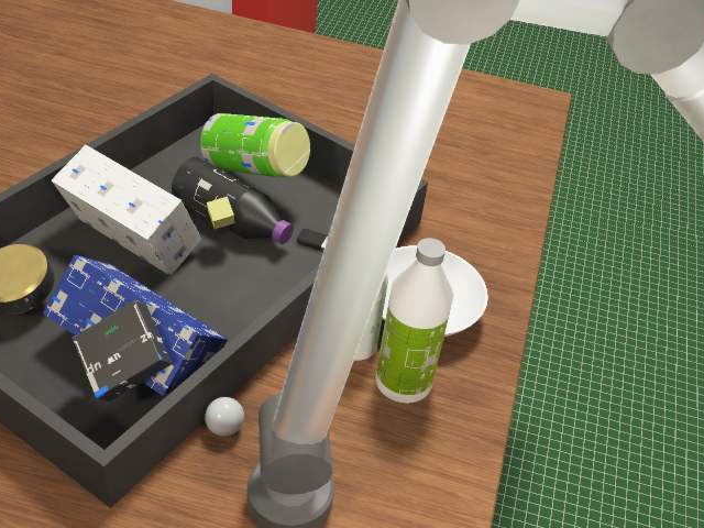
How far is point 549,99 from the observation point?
1.59 m

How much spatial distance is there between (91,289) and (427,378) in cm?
39.7

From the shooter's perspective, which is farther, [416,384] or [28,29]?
[28,29]

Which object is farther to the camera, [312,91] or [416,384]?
[312,91]

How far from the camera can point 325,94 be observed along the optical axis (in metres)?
1.53

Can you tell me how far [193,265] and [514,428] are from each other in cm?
122.0

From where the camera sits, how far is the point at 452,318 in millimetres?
1170

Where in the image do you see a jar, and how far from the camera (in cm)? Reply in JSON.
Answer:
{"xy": [255, 144], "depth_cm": 120.2}

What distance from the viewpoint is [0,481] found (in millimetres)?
946

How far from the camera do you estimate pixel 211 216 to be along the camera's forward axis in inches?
46.14

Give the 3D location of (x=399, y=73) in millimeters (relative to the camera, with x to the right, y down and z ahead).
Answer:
(31, -123, 583)

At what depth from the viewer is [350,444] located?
1.02 m

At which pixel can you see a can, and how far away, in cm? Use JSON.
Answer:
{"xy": [14, 278], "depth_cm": 106.9}

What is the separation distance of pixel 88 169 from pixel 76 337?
0.892ft

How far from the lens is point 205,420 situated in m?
1.02

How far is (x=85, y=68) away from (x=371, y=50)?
0.50 meters

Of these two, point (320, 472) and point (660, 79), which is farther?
point (320, 472)

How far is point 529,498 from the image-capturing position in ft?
6.70

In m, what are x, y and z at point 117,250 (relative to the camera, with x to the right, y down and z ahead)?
(-0.312, -0.018, 1.206)

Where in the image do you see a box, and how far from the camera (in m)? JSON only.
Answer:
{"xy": [121, 351], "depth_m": 0.961}
